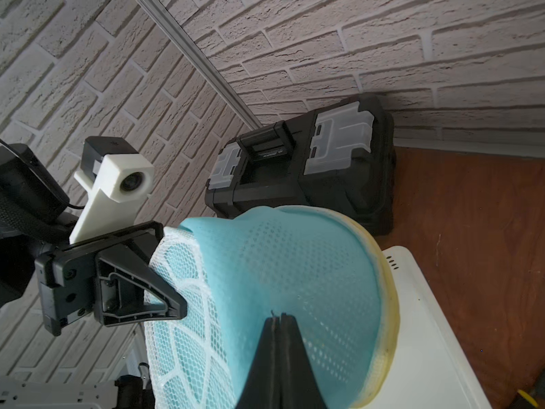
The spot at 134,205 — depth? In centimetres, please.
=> 22.4 centimetres
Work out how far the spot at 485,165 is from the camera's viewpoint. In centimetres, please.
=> 38.1 centimetres
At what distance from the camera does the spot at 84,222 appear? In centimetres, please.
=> 20.3 centimetres
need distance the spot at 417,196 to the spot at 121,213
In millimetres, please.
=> 466 millimetres
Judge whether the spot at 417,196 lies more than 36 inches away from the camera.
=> no
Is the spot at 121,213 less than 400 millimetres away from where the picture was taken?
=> yes
